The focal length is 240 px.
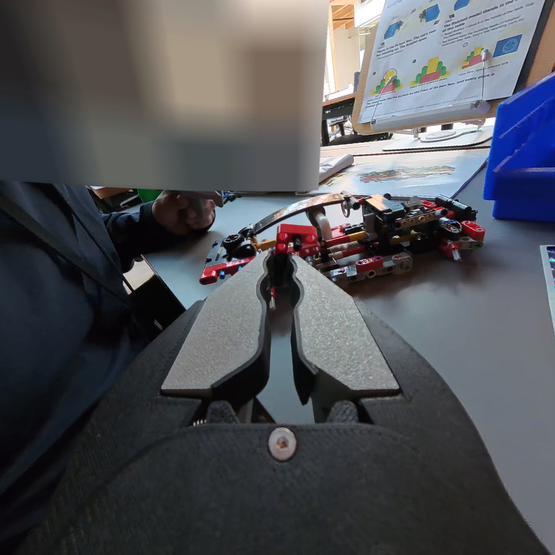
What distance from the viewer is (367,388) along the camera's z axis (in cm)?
6.4

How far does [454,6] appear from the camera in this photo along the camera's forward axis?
0.436 metres

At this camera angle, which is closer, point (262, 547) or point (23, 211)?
point (262, 547)

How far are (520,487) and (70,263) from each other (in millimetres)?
345

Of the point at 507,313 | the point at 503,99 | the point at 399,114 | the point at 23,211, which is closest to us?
the point at 507,313

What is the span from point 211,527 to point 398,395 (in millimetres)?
50

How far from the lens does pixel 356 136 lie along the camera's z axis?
2548mm

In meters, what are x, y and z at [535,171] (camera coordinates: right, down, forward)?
(0.210, -0.087, 0.193)

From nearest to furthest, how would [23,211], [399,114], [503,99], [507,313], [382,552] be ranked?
[382,552], [507,313], [23,211], [503,99], [399,114]

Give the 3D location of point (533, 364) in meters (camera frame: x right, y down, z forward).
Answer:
(0.135, 0.046, 0.124)

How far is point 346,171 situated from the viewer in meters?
0.527

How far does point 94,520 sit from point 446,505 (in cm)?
6.0

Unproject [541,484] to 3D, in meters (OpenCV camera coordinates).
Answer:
(0.101, 0.079, 0.090)

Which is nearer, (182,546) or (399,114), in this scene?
(182,546)

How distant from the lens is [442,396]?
6.2 centimetres

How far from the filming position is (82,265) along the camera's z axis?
24.6cm

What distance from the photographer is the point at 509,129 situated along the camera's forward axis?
224mm

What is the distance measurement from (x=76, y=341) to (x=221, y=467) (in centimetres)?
20.5

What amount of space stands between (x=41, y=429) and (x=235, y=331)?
17.7 cm

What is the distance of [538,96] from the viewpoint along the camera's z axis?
24.5cm

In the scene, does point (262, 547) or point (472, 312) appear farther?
point (472, 312)

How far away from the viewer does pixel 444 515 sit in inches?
1.59

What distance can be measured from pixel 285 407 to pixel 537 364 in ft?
0.447
